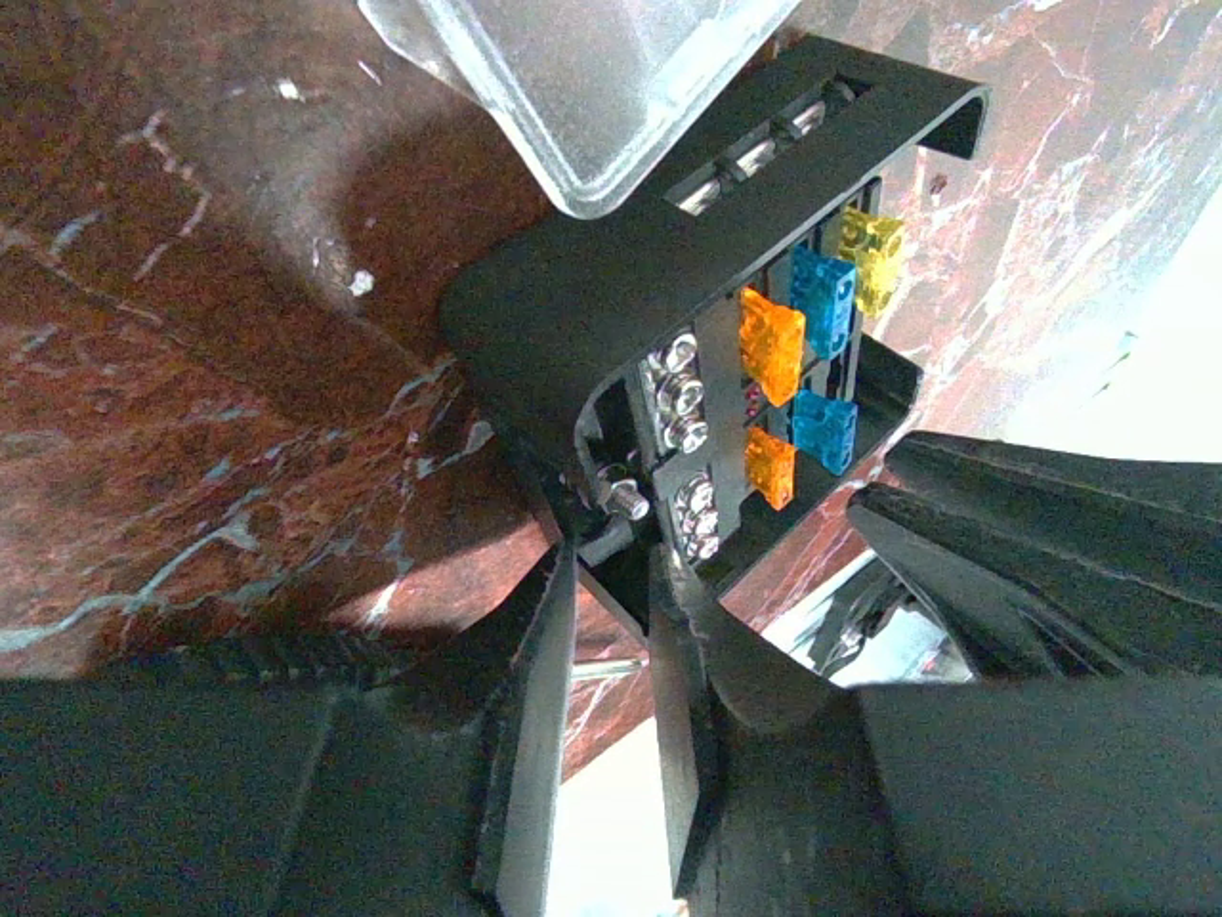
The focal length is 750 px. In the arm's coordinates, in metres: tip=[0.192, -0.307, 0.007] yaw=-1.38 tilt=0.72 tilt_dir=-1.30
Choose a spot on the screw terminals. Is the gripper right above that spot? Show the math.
Screw terminals: pixel (678, 383)
Spot straight below the gripper: (582, 551)
Gap right in the picture ≈ 0.010 m
Gap up in the picture ≈ 0.047 m
Picture right, in the arm's axes = (cos(yaw), sin(yaw)) = (cos(-1.38), sin(-1.38)) = (0.190, -0.982)
Picture up, in the arm's axes = (-sin(yaw), cos(yaw)) = (0.982, 0.190)
Move = gap right × picture right + gap up × picture up = 0.010 × (0.190, -0.982) + 0.047 × (0.982, 0.190) = (0.048, -0.001) m
New position = tip + move = (0.192, -0.307) + (0.048, -0.001) = (0.240, -0.308) m
Distance to move = √(0.048² + (-0.001)²) = 0.048 m
Lined up (within 0.02 m)? 0.048 ≥ 0.02, so no
